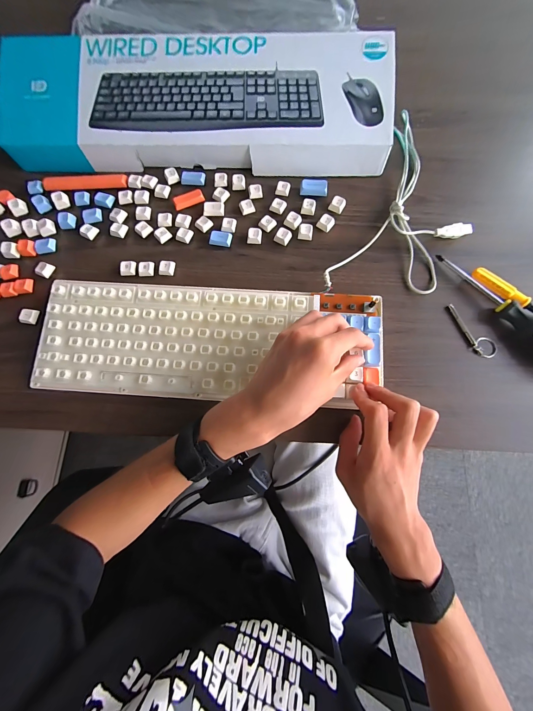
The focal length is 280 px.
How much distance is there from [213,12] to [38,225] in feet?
1.669

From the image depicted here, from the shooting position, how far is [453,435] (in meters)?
0.309

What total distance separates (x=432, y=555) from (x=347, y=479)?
0.102 metres

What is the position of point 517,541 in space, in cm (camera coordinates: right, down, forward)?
(85.1, 63.2, 94.1)

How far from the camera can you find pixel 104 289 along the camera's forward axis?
324 mm

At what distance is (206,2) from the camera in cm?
50.8

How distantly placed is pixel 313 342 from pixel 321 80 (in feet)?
1.211

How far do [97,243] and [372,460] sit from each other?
0.425 meters

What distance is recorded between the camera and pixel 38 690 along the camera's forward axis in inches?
7.21

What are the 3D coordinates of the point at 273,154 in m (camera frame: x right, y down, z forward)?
(0.010, -0.267, 0.367)

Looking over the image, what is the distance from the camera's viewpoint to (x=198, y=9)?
502 mm

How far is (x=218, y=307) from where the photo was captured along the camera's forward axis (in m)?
0.321

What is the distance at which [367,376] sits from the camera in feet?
0.970

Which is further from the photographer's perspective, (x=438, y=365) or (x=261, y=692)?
(x=438, y=365)

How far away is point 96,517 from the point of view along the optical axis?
249 mm

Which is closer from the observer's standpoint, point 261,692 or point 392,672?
point 261,692

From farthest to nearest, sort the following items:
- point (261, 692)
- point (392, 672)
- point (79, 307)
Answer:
point (392, 672) → point (79, 307) → point (261, 692)

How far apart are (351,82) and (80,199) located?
39.0 cm

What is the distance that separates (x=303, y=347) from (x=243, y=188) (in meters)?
0.280

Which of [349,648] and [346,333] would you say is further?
[349,648]

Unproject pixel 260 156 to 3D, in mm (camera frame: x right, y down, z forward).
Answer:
(-8, -267, 371)

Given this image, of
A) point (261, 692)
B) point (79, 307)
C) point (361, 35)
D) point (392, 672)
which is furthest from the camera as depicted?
point (392, 672)

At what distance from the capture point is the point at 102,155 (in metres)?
0.382
